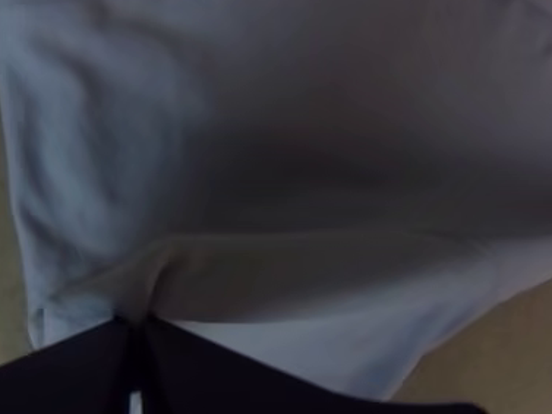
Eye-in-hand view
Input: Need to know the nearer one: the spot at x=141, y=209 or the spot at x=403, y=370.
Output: the spot at x=141, y=209
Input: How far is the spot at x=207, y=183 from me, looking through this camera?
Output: approximately 197 mm
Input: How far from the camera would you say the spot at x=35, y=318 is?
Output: approximately 168 mm
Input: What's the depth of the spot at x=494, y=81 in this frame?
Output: approximately 273 mm
